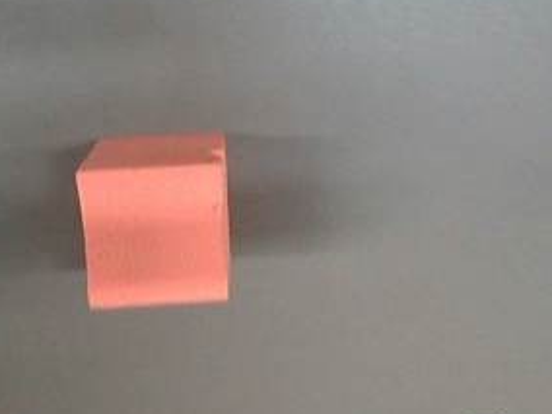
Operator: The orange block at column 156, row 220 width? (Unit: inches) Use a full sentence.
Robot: In reality, the orange block at column 156, row 220 is 2.3 inches wide.
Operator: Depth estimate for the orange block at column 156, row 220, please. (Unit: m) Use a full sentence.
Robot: Relative to the camera, the orange block at column 156, row 220 sits at a depth of 0.304 metres.
